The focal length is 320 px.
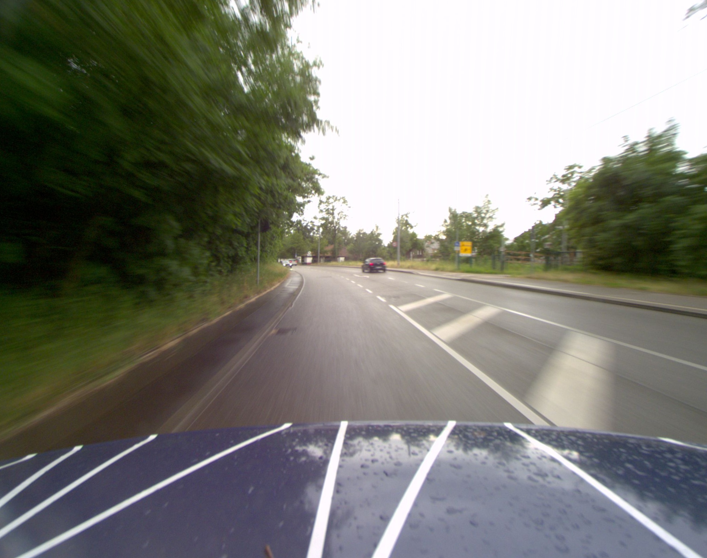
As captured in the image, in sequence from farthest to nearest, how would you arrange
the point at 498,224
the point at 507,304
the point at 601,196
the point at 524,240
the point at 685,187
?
1. the point at 524,240
2. the point at 498,224
3. the point at 601,196
4. the point at 685,187
5. the point at 507,304

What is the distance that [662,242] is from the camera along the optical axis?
44.6ft

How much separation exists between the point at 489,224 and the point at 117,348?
32.4 m

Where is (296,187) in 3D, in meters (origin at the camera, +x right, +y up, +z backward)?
(-2.15, 3.39, -11.57)

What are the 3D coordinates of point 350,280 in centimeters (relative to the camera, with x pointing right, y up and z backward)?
(-29, -6, -2321)

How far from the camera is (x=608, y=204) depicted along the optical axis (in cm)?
1480

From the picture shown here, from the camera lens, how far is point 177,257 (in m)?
8.22

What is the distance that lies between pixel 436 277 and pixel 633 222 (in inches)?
432

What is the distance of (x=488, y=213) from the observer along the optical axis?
31.6 metres

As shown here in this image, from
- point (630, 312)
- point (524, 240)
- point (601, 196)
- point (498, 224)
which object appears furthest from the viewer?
point (524, 240)

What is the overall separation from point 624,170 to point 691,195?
306cm

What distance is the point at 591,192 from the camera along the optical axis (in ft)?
51.7

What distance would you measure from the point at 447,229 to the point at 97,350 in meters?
36.9

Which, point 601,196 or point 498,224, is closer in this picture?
point 601,196

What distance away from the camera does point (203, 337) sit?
6.37 m

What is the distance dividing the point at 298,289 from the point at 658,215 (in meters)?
15.9

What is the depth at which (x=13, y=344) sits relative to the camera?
4.19m

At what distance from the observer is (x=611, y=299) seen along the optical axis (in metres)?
10.2

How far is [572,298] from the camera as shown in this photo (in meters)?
10.5

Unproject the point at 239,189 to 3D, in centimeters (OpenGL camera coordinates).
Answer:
(-262, 204, -708)

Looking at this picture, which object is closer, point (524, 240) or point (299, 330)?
point (299, 330)

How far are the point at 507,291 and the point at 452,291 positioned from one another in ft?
7.27
